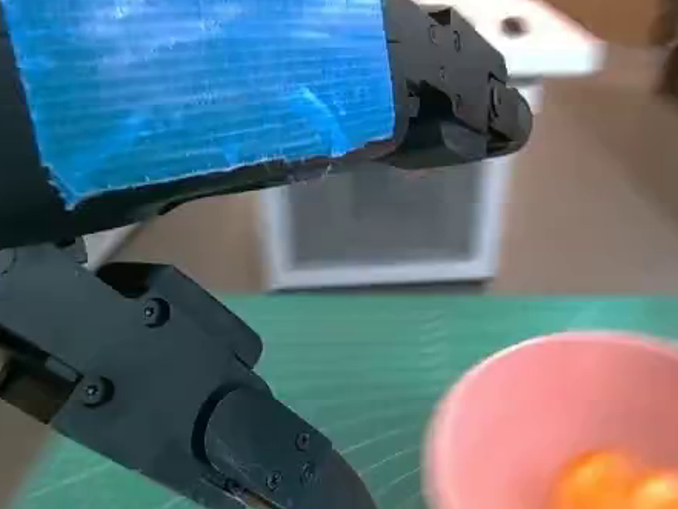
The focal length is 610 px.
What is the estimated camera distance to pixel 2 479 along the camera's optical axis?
49.53 inches

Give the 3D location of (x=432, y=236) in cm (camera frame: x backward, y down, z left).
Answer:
(-169.5, -5.2, -26.7)

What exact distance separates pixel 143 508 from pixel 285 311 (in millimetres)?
205

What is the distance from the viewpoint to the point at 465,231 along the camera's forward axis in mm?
1670

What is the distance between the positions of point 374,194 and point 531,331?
120.0 cm

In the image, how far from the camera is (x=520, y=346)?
1.065 ft

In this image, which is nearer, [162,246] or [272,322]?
[272,322]

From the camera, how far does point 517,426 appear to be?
0.337 meters

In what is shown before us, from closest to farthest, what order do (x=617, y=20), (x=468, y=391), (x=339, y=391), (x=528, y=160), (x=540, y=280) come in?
(x=468, y=391), (x=339, y=391), (x=540, y=280), (x=528, y=160), (x=617, y=20)

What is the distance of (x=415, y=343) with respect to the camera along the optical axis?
0.490 metres

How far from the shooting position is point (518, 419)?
33.7cm

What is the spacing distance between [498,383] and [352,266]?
4.611 ft

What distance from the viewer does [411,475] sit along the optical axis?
0.381 metres

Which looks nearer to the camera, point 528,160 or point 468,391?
point 468,391

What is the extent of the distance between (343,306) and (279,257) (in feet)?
3.667

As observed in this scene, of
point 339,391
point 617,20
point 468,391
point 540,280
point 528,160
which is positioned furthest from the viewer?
point 617,20

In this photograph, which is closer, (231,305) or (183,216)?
(231,305)

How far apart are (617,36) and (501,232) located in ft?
6.475

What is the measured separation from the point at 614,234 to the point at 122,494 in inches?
70.63

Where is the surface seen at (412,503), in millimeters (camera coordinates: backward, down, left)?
(-363, 152, -45)

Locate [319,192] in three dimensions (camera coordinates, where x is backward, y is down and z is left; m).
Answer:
(-1.692, -0.171, 0.053)

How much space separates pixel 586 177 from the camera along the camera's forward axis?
2197mm

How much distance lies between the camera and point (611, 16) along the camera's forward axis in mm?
3137
